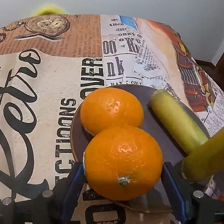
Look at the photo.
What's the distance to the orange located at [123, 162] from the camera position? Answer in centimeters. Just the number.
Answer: 9.1
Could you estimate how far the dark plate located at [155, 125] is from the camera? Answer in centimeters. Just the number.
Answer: 19.8
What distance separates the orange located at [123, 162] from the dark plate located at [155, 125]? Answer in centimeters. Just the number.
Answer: 12.0
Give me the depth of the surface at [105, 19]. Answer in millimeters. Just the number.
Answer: 409
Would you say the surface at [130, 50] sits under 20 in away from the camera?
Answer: yes
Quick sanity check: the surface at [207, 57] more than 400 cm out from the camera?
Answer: no
